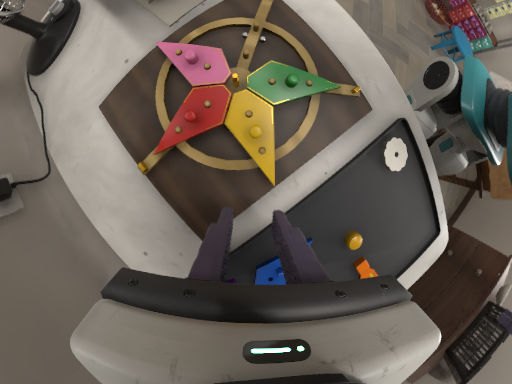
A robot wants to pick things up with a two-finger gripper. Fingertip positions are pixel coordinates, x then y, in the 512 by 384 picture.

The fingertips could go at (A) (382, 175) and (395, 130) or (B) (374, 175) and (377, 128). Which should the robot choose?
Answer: A

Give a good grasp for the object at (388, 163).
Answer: [[390, 176], [393, 131]]

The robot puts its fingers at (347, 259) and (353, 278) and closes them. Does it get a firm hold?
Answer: No

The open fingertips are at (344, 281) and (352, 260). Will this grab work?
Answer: No

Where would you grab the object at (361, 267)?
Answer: [[349, 271], [369, 255]]

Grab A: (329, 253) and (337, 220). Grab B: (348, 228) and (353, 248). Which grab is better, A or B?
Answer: B

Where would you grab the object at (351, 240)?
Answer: [[341, 249], [361, 227]]

